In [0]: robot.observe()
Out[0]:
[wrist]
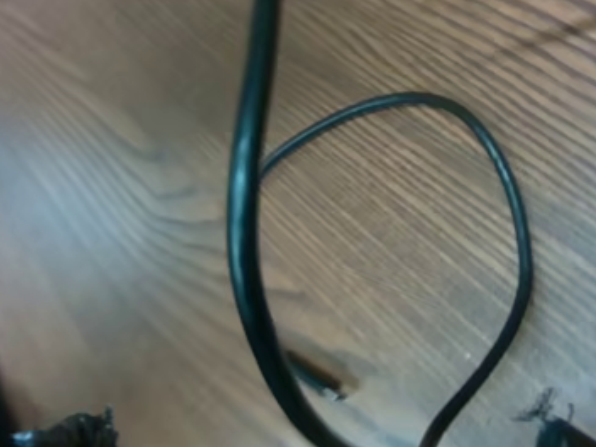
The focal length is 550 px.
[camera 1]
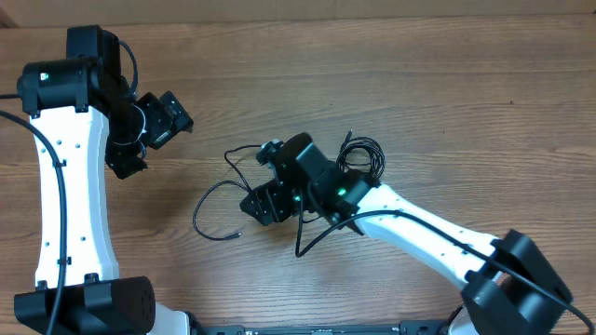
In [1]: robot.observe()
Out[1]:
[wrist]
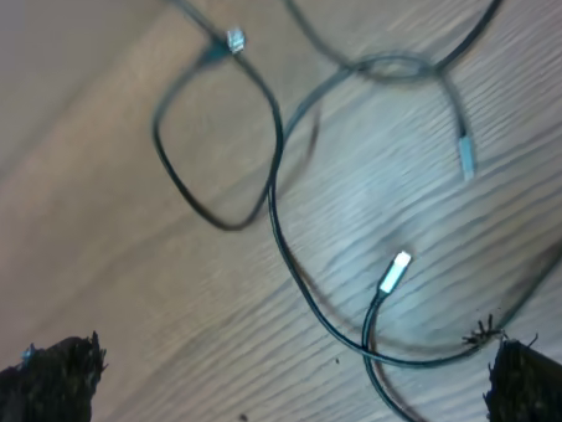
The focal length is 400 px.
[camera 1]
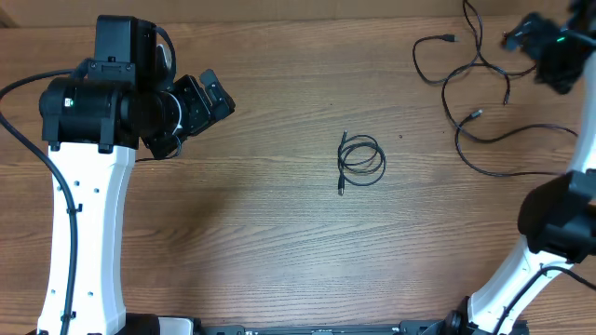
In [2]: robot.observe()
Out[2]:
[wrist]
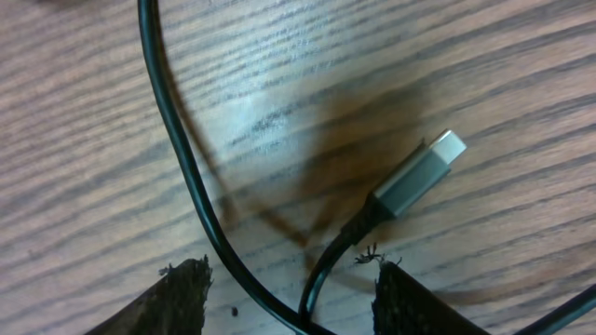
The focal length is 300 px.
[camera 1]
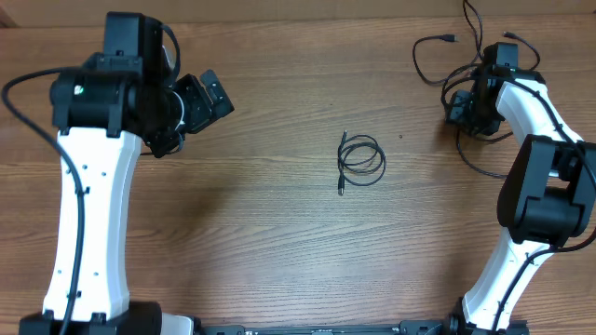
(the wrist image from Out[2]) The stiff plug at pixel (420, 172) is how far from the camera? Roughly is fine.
Around 8 centimeters.
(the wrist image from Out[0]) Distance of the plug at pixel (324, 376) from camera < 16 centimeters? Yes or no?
No
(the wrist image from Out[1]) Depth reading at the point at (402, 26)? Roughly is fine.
It's roughly 27 centimeters from the lens.
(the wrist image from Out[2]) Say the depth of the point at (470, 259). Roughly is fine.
Estimated at 11 centimeters.
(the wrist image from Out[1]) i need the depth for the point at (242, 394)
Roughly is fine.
Depth: 33 centimeters.
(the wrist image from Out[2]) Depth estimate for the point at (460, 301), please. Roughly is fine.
I'd estimate 11 centimeters.
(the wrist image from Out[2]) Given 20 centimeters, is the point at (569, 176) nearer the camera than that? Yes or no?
Yes
